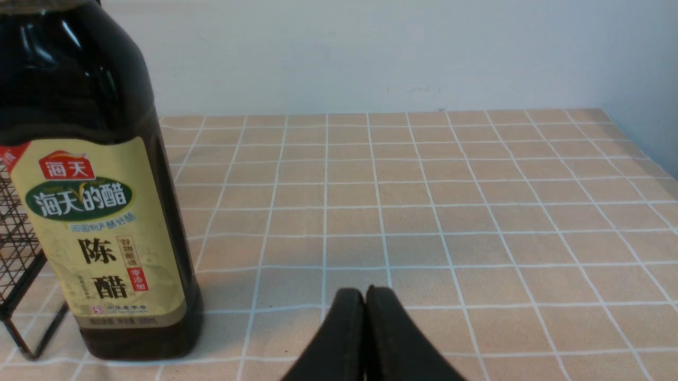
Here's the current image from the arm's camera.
Can you measure point (351, 137) to the vinegar bottle at (95, 200)? I need it in m. roughly 0.339 m
From this vantage point, how far off is point (631, 243)? I need it in m. Somewhere near 0.392 m.
Could you figure out which of point (619, 111) and the vinegar bottle at (95, 200) is farther away? Point (619, 111) is further away.
How far back from the lens is point (242, 321)? I need it in m. I'd say 0.319 m.
Guess how far point (321, 133) is from the lens. I need it in m. About 0.544 m.
Tell me how far into the scene point (640, 290) sits, measured from the camera. I need it in m. 0.348 m from the camera.
Estimate depth: point (351, 137). I need it in m. 0.535 m or so.
0.3 m — is point (403, 148) closer than that to the camera? Reply YES or NO. NO
